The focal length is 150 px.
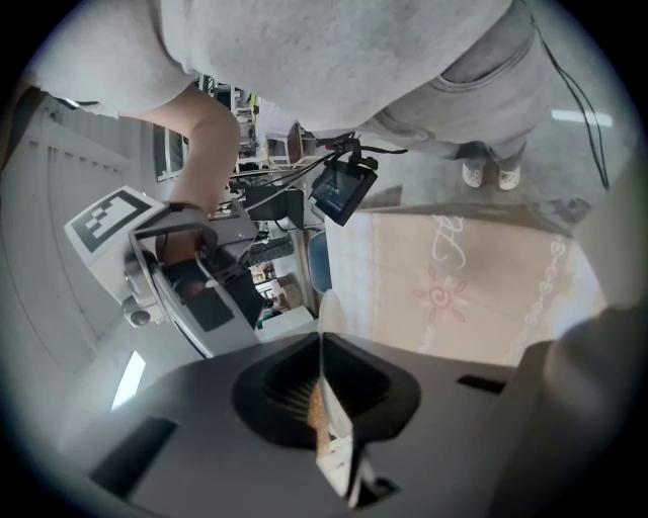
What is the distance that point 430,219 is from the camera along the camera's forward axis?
225 mm

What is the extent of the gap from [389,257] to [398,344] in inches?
9.71

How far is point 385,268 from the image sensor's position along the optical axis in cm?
34.7

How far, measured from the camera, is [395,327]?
14.14 inches

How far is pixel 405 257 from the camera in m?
0.292

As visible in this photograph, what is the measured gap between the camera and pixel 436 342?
0.250 m

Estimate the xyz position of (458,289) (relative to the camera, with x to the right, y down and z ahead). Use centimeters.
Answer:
(22.9, 5.3, 20.4)

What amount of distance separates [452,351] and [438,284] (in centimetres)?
14.7

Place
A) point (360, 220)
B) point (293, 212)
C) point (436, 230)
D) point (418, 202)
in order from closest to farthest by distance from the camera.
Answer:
point (436, 230)
point (360, 220)
point (418, 202)
point (293, 212)

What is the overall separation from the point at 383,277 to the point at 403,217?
15.7 centimetres

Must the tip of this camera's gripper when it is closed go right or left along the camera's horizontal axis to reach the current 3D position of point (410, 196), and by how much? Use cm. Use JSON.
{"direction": "right", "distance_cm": 62.3}

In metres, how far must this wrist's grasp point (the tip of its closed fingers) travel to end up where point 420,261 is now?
0.241

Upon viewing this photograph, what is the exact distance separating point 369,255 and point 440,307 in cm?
20.6

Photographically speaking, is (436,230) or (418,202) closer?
(436,230)

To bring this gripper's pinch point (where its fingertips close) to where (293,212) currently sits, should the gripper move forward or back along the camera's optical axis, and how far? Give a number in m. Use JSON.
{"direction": "forward", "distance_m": 1.507}

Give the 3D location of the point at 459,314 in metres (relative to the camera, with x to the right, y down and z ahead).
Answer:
(0.241, 0.098, 0.205)

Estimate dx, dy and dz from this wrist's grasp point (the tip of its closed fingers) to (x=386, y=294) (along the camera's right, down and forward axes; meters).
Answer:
(0.155, 0.040, 0.255)

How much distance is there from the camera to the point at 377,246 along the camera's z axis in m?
0.354

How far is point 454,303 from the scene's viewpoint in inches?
8.37

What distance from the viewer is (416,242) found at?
0.261 m

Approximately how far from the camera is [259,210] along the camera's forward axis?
151.7 cm

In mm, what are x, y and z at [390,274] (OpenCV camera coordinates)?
(160, 39, 338)

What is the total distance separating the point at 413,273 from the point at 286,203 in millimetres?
1544

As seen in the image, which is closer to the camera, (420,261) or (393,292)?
(420,261)

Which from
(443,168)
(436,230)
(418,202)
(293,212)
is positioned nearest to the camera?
(436,230)

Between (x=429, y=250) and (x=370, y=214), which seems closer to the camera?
(x=429, y=250)

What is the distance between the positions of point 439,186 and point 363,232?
84.0 cm
